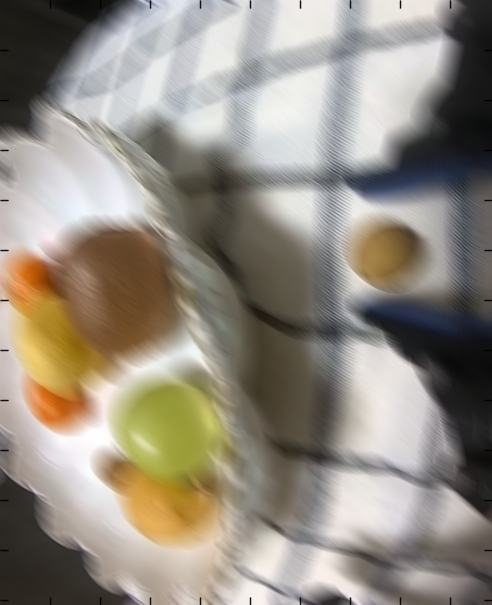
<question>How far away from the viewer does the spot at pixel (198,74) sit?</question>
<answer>164 millimetres</answer>
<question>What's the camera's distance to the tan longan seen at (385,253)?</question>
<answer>108 millimetres</answer>
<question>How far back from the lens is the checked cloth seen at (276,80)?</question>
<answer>139 millimetres</answer>
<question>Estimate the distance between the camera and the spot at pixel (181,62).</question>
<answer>169 millimetres</answer>
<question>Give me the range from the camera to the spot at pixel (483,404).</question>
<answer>61 millimetres</answer>
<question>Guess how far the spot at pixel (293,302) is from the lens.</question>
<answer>148 millimetres</answer>
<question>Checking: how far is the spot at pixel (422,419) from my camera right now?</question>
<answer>122 millimetres</answer>
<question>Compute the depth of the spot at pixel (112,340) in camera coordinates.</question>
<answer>148 millimetres</answer>
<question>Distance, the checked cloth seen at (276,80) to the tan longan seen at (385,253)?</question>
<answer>95 millimetres</answer>
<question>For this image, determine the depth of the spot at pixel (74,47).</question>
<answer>559 millimetres</answer>
